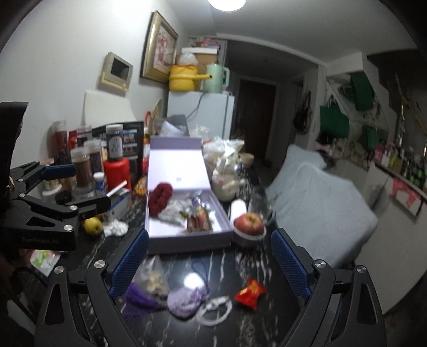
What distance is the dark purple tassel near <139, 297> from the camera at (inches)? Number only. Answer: 9.3
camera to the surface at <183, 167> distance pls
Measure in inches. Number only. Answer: 24.9
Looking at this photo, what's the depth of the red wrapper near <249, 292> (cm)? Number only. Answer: 26.7
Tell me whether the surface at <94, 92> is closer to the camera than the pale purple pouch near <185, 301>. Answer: No
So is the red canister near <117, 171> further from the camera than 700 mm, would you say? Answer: No
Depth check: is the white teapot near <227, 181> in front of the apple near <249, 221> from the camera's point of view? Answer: No
